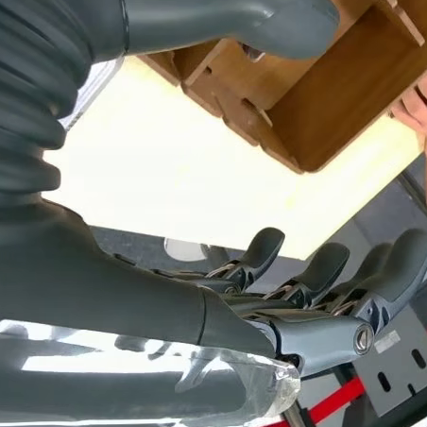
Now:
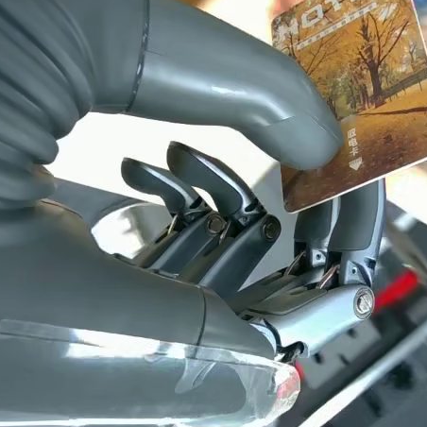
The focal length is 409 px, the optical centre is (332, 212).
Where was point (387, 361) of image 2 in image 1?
out of view
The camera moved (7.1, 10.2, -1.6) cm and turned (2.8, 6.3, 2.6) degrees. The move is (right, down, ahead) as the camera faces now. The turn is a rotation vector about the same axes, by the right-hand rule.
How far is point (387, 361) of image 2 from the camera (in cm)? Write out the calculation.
Same point in image 1: out of view, so can't triangulate
Estimated depth ≈ 88.1 cm
